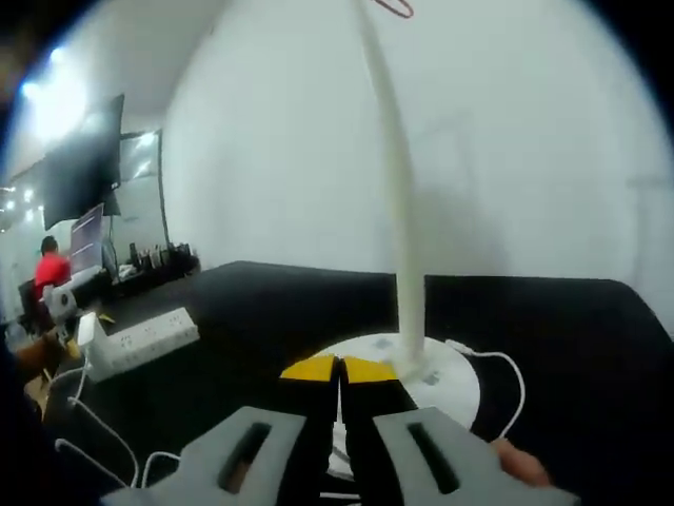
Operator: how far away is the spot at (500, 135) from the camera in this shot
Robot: About 9.6 inches
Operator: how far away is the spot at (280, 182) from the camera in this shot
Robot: About 22.7 inches
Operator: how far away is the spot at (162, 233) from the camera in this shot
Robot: About 74.2 inches
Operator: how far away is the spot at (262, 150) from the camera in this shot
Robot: About 23.2 inches
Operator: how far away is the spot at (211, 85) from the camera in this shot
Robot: About 28.9 inches
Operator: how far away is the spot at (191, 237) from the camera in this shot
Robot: About 50.1 inches
